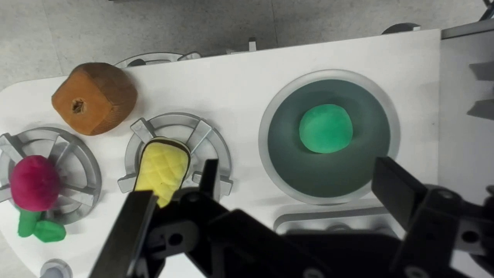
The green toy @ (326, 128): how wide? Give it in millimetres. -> 65 mm
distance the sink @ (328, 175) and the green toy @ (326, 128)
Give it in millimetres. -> 61 mm
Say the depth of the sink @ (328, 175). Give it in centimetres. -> 36.0 cm
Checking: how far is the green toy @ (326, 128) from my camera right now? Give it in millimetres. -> 347 mm
